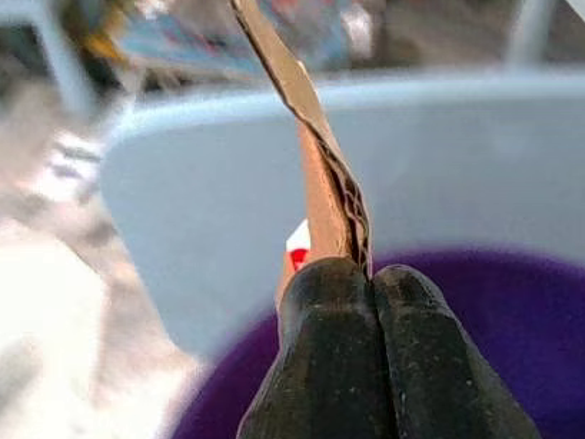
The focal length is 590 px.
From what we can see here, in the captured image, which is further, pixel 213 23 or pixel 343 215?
pixel 213 23

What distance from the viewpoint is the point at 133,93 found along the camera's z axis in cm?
103.2

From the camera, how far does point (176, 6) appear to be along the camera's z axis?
108.4cm

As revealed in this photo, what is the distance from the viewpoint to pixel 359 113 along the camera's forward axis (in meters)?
0.292

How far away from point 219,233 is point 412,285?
0.259 meters

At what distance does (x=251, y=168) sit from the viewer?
311 mm

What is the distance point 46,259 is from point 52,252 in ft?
0.055

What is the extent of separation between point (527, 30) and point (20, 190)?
0.983m

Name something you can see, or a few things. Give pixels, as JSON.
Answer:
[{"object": "thin cardboard strip", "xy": [291, 97]}]

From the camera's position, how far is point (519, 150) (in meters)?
0.307

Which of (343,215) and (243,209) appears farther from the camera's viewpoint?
(243,209)

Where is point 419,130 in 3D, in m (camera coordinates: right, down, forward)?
(0.065, -0.046, 0.298)

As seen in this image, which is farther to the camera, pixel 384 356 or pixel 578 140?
pixel 578 140

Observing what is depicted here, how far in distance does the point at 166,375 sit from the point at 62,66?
2.374 ft

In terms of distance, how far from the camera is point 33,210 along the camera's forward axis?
1140mm

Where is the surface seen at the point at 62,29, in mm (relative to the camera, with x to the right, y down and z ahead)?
(-470, -388, 1224)

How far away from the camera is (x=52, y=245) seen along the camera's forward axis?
1.077 m

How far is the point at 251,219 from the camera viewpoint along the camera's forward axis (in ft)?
1.088
